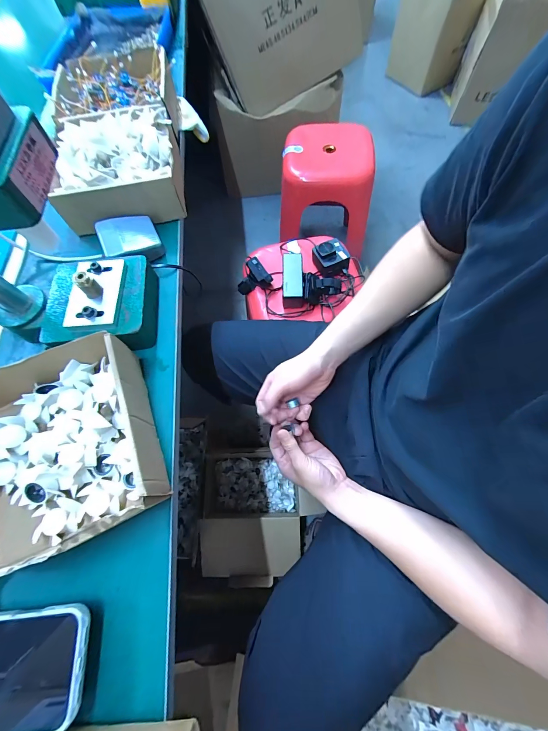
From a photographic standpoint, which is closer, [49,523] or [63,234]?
[49,523]

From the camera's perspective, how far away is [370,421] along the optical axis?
1.460 feet

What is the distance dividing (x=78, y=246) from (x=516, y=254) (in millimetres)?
580

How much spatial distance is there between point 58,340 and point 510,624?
58.2cm

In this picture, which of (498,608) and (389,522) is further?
(389,522)

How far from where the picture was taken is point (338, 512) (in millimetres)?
423

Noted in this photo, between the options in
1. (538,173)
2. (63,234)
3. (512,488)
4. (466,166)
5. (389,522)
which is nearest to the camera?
(538,173)

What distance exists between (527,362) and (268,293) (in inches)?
22.81

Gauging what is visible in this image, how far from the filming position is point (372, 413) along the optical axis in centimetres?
43.7

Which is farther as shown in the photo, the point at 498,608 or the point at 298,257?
the point at 298,257

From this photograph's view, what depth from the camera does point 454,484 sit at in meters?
0.301

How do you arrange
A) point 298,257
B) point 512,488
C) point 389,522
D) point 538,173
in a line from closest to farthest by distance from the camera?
point 538,173 < point 512,488 < point 389,522 < point 298,257

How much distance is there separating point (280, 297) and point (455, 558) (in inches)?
23.53

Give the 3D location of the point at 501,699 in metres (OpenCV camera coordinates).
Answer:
(0.400, 0.587, 0.507)

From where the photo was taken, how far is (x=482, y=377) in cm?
24.9

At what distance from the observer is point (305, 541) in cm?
84.2

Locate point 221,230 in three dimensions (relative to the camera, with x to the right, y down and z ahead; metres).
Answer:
(-0.255, -0.651, 1.388)

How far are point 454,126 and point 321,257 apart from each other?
1550 millimetres

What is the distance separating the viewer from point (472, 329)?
9.75 inches

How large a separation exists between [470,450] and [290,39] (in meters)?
1.492

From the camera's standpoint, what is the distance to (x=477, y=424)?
26.2cm

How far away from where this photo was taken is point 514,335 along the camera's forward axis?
21.8 cm

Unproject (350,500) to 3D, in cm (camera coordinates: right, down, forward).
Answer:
(11.3, 19.8, 42.1)
